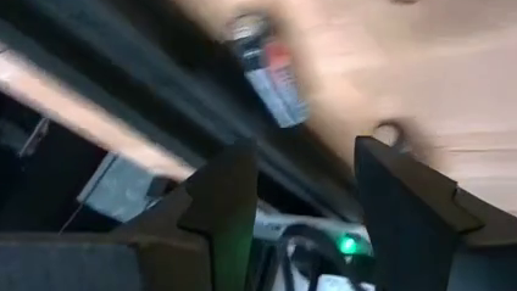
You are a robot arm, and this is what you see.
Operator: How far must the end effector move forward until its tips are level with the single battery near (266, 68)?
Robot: 0.9 in
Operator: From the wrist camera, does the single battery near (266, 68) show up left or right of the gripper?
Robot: left
